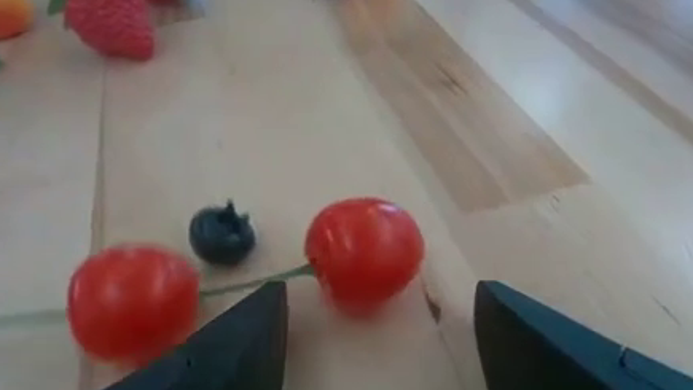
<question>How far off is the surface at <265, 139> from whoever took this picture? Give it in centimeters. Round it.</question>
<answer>Close to 16 centimeters.</answer>
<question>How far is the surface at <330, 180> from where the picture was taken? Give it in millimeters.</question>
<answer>Estimated at 147 millimeters.</answer>
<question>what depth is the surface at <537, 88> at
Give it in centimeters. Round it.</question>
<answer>Approximately 17 centimeters.</answer>
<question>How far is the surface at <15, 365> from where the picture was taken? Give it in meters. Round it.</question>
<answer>Approximately 0.11 meters.</answer>
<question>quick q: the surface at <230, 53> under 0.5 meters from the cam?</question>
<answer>Yes</answer>
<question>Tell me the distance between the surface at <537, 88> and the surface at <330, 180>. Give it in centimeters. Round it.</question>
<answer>8 centimeters or so.</answer>
